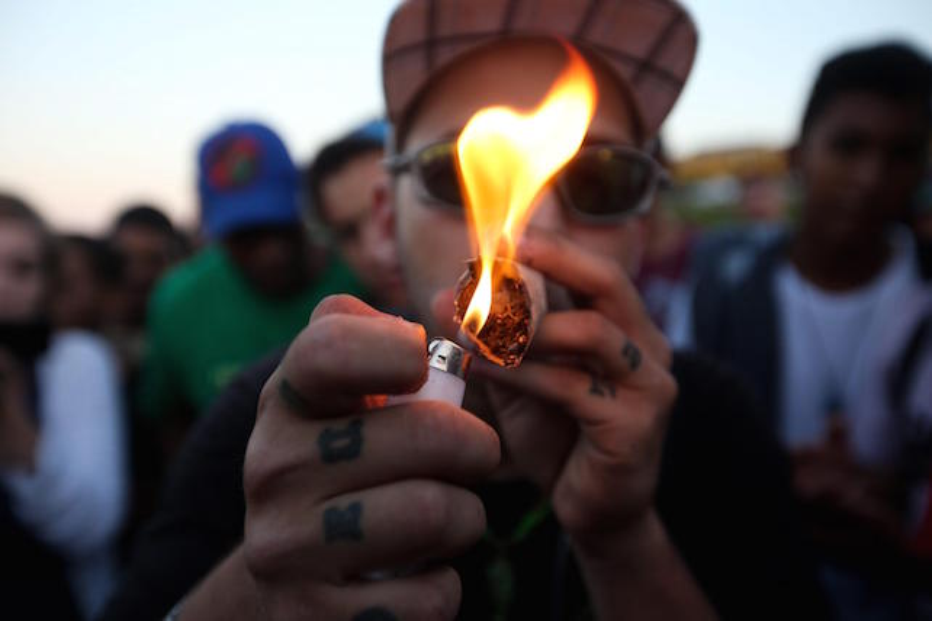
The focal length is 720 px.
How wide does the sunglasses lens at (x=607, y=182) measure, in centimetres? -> 4.7
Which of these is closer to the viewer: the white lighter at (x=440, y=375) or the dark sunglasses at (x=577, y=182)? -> white lighter
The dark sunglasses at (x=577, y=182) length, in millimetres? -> 144
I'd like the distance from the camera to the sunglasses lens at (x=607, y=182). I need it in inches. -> 14.8
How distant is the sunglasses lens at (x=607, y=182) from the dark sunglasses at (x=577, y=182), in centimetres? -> 1.8
